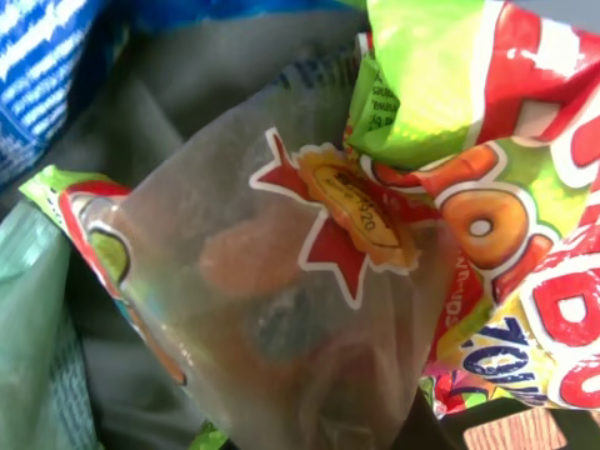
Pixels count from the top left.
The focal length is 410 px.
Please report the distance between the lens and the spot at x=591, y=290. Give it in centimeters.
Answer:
8 cm.
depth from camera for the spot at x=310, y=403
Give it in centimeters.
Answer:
6 cm.
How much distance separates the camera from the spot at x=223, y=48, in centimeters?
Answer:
10 cm.
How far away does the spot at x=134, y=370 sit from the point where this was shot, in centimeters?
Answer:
13 cm.
